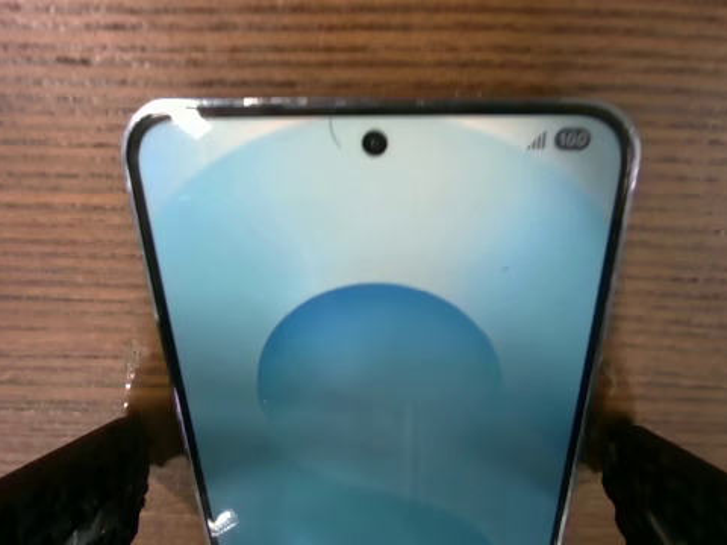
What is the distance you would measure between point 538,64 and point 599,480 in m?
0.08

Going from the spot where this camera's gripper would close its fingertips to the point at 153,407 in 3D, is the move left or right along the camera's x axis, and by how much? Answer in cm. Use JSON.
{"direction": "left", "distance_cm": 4.4}

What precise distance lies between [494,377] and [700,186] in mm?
45

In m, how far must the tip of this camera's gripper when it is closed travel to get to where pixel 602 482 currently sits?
0.05

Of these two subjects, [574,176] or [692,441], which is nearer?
[574,176]

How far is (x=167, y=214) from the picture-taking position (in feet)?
0.24

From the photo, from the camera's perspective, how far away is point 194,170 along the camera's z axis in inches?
2.79

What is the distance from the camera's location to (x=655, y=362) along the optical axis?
88 mm

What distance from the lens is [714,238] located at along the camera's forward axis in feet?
0.26

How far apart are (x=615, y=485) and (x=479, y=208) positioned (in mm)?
65

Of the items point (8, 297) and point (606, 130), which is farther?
point (8, 297)

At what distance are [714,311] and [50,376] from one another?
122 mm

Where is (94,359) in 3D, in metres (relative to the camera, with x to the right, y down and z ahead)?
(-0.049, 0.016, 0.092)

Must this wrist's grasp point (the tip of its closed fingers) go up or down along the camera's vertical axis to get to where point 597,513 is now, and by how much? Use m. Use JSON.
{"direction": "down", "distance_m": 0.018}

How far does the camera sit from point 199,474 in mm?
95

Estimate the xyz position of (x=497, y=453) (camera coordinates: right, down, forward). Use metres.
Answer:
(0.024, 0.033, 0.088)

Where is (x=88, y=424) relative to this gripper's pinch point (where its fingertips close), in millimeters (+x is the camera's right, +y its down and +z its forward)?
(-57, -4, 3)

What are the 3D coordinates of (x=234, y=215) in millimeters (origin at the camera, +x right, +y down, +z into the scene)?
(-19, -8, 73)

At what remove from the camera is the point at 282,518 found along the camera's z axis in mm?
97

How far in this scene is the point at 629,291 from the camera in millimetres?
83

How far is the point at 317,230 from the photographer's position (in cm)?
7.3

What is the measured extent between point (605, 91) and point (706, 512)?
6.2 centimetres

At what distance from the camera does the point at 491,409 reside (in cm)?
8.4

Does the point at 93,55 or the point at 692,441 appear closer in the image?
the point at 93,55

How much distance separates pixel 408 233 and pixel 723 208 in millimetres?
52
